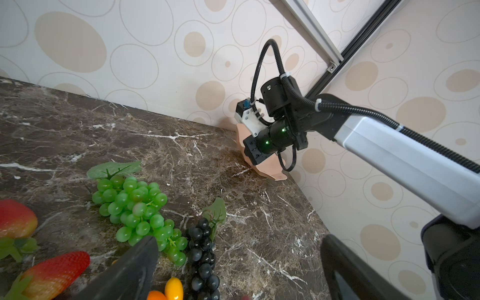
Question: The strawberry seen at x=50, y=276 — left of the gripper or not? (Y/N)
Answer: Y

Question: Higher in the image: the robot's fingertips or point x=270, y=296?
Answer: the robot's fingertips

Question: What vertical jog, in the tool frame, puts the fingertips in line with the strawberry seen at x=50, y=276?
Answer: down 10.3 cm

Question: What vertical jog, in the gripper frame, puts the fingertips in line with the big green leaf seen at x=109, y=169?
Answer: down 5.8 cm

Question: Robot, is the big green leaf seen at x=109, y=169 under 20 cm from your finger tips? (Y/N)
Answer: N

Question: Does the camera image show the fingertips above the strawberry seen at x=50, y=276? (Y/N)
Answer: Y

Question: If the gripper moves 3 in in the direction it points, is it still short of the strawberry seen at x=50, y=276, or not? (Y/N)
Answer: N

